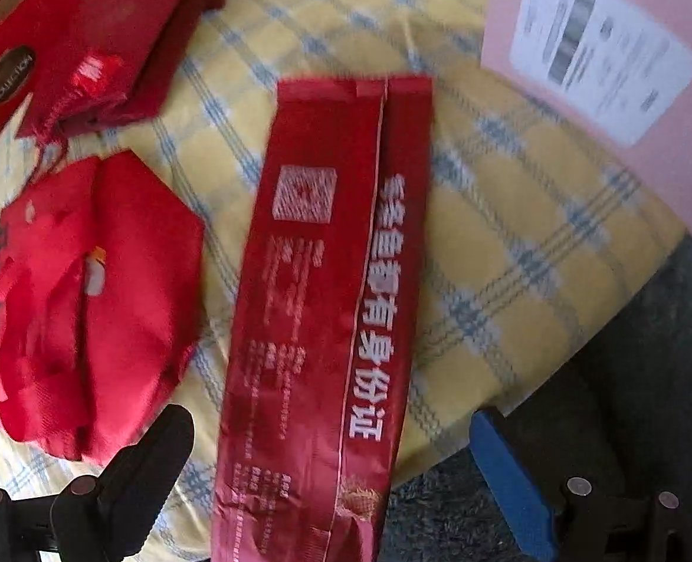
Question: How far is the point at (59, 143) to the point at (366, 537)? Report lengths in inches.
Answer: 10.9

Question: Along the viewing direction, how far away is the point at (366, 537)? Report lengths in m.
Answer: 0.098

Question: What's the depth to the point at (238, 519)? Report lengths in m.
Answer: 0.105

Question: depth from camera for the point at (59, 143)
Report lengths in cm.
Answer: 17.4

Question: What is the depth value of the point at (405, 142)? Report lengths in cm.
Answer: 12.8

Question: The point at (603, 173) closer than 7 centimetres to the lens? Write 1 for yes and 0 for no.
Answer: 0

